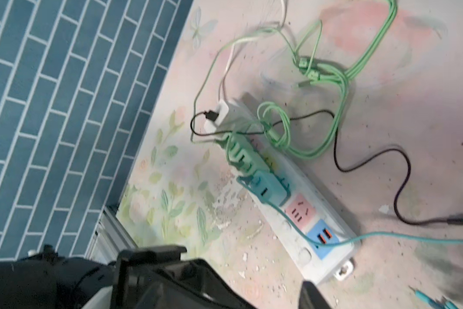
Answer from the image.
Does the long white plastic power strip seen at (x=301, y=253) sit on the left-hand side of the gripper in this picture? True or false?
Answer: False.
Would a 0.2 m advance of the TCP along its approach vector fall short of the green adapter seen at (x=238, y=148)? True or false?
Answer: True.
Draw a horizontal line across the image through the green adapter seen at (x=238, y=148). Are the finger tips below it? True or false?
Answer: True.
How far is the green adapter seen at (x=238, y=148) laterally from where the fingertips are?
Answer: Right: 0.022 m.
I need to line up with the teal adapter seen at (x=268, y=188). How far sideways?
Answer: Right: 0.058 m.
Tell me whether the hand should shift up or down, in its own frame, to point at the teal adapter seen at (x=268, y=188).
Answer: Down.
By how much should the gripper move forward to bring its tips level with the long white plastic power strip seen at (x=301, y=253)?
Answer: Around 0.209 m.
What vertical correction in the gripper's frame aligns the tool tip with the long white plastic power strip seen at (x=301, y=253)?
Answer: Down: 0.217 m.
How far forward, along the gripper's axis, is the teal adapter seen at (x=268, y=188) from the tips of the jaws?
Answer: Around 0.251 m.
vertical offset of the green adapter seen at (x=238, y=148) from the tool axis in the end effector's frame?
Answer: Down: 0.132 m.
